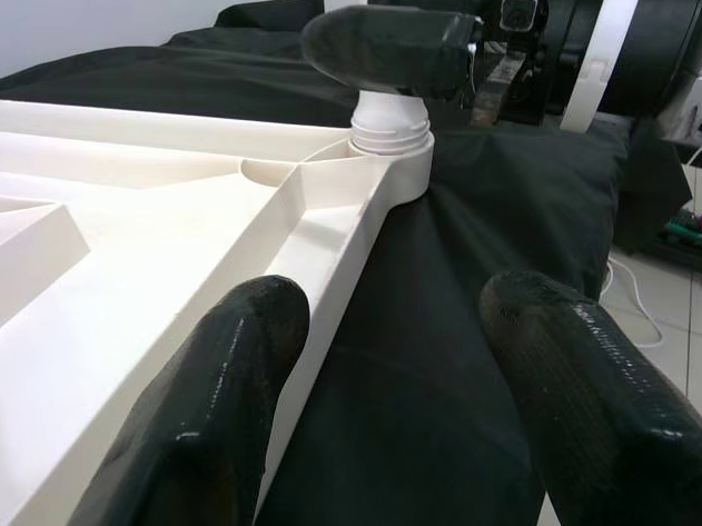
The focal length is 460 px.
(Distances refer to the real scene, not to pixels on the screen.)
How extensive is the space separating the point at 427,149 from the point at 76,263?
187mm

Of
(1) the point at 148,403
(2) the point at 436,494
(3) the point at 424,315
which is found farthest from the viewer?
(3) the point at 424,315

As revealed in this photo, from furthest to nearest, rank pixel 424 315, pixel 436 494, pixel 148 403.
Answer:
1. pixel 424 315
2. pixel 436 494
3. pixel 148 403

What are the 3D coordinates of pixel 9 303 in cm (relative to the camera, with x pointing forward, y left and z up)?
(18.0, 13.5, -1.6)

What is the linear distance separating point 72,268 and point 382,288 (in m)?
0.144

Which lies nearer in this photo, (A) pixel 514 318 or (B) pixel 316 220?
(A) pixel 514 318

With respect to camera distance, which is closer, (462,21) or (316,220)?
(462,21)

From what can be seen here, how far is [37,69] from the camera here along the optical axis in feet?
1.591

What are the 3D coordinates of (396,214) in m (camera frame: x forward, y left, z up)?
(0.274, -0.028, 0.030)

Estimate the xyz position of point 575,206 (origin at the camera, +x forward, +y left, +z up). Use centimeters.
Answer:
(27.6, -13.7, 3.5)

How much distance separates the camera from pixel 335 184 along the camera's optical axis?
0.811 ft

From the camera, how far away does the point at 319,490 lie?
148 millimetres

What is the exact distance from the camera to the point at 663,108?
0.530ft

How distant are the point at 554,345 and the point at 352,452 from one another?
108 millimetres

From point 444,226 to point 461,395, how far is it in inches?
4.50

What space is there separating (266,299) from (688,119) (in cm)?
17.2

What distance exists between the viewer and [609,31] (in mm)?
155

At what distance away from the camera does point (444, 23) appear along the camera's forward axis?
151mm

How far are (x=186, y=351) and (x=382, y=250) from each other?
18.6 centimetres

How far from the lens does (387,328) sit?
0.202 m

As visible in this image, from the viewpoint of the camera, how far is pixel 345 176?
0.246 meters

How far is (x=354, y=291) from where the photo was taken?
8.70 inches

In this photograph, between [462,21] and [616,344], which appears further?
[462,21]
